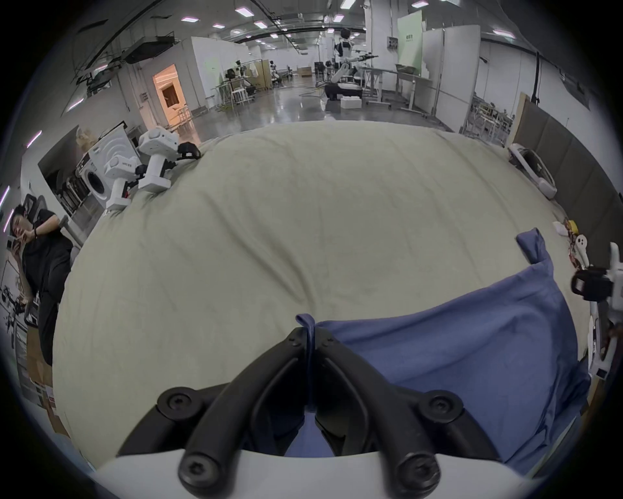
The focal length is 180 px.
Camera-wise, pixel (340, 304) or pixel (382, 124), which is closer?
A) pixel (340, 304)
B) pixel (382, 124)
A

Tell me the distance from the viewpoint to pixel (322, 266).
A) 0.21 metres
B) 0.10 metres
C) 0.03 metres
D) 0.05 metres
A

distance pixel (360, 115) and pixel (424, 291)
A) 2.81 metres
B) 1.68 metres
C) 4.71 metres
A

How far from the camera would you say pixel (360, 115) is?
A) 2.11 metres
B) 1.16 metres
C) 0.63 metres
A

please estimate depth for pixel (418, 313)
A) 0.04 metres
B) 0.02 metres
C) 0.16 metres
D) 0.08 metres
C

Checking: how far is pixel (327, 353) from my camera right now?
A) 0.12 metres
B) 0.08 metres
B

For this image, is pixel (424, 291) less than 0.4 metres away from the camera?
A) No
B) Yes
B

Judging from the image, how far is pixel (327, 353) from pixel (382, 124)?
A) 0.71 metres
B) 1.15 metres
A

